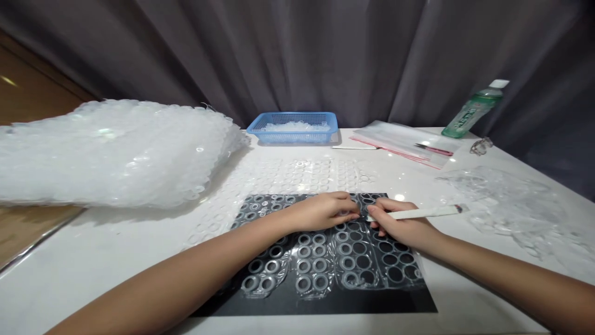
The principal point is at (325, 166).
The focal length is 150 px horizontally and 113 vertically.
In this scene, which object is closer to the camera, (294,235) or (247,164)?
(294,235)

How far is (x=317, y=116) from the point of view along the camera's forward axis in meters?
0.560

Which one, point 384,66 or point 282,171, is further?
point 384,66

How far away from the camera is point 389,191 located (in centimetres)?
32.5

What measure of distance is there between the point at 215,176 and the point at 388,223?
0.384m

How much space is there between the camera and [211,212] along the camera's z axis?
0.918 feet

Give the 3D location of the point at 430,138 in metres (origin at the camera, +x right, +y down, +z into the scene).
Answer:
(0.351, -0.122, 0.497)

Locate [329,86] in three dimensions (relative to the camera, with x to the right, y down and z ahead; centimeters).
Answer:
(1.2, -33.4, 47.0)

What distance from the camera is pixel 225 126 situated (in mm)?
364

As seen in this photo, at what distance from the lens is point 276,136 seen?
1.479 feet

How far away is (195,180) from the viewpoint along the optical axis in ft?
0.924

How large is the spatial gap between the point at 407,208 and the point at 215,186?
38.0cm

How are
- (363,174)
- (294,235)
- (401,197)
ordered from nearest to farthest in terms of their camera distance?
(294,235) < (401,197) < (363,174)

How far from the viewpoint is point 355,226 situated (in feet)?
0.858

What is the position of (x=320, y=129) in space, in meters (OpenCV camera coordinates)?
(-0.017, -0.166, 0.510)

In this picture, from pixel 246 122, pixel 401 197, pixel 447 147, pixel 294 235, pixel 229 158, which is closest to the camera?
pixel 294 235

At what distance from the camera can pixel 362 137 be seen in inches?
19.65

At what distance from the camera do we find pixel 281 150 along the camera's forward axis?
449 mm

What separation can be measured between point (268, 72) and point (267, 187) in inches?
17.78

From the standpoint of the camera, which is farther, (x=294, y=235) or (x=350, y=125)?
(x=350, y=125)

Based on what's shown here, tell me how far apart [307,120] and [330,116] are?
89mm

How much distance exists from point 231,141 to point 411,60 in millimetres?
560

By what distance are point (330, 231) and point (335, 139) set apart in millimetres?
365
